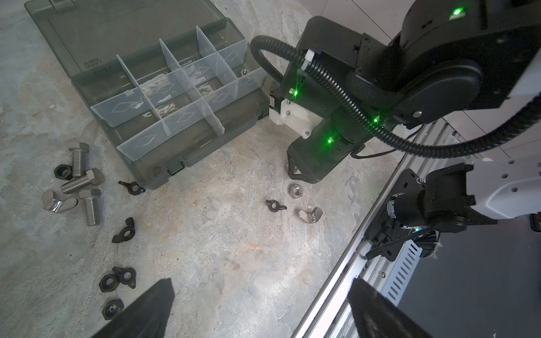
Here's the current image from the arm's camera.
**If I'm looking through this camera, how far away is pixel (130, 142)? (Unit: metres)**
0.273 m

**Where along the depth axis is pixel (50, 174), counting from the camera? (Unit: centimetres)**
29.1 cm

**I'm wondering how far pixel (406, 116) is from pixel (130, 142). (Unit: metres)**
0.334 m

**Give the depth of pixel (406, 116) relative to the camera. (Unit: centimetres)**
16.4 cm

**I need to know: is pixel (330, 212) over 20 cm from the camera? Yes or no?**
Yes

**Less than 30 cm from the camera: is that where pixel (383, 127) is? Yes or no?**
Yes

